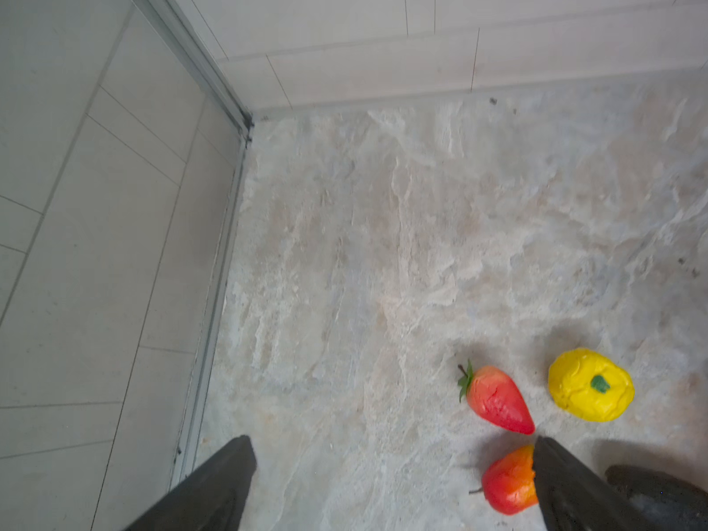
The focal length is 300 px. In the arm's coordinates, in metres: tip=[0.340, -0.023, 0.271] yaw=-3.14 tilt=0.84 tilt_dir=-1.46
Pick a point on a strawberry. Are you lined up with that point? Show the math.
Strawberry: pixel (498, 399)
Going straight down, the gripper lands at: (421, 408)
Offset right in the image ≈ 0.075 m
Offset up in the image ≈ 0.010 m
Image right, in the arm's axes = (cos(yaw), sin(yaw)) = (cos(-3.14), sin(-3.14)) = (-1.000, -0.002)
Image up, in the arm's axes = (-sin(yaw), cos(yaw)) = (0.002, -1.000)
Move = offset right · image right + offset up · image up = 0.075 · (-1.000, -0.002) + 0.010 · (0.002, -1.000) = (-0.075, -0.010) m
Target = tip + move = (0.340, -0.023) + (-0.075, -0.010) = (0.265, -0.033) m
Length of the move = √((-0.075)² + (-0.010)²) = 0.076 m
Lined up (within 0.02 m)? 0.076 ≥ 0.02, so no
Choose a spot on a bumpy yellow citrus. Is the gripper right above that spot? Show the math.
Bumpy yellow citrus: pixel (591, 385)
Going straight down, the gripper lands at: (421, 408)
Offset right in the image ≈ 0.159 m
Offset up in the image ≈ 0.021 m
Image right, in the arm's axes = (cos(yaw), sin(yaw)) = (cos(-3.14), sin(-3.14)) = (-1.000, -0.002)
Image up, in the arm's axes = (-sin(yaw), cos(yaw)) = (0.002, -1.000)
Move = offset right · image right + offset up · image up = 0.159 · (-1.000, -0.002) + 0.021 · (0.002, -1.000) = (-0.159, -0.021) m
Target = tip + move = (0.340, -0.023) + (-0.159, -0.021) = (0.181, -0.044) m
Length of the move = √((-0.159)² + (-0.021)²) = 0.160 m
Lined up (within 0.02 m)? 0.160 ≥ 0.02, so no
